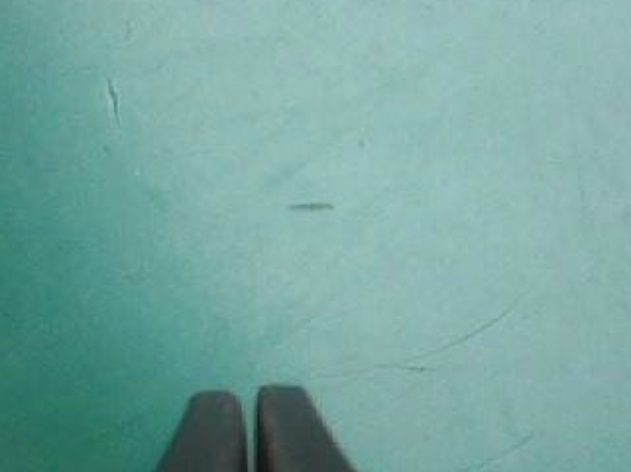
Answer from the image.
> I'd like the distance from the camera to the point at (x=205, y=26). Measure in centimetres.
around 20.9 cm
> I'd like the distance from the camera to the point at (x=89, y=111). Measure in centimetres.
around 20.4 cm
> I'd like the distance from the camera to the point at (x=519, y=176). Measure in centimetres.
around 20.7 cm
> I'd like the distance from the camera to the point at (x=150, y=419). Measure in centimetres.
around 19.4 cm
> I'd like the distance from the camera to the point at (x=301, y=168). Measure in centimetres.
around 20.5 cm
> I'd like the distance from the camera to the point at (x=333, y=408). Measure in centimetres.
around 19.7 cm
